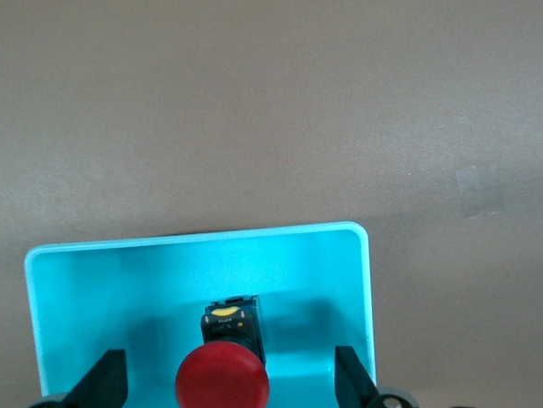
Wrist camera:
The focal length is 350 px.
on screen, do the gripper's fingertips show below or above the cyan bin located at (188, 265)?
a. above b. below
b

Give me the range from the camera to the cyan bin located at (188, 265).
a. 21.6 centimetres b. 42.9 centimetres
a

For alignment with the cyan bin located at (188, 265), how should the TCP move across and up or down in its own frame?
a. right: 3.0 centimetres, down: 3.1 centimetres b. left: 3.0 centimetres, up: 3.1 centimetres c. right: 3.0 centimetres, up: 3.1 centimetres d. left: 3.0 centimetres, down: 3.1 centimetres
b

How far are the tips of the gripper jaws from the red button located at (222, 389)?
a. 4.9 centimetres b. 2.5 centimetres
b

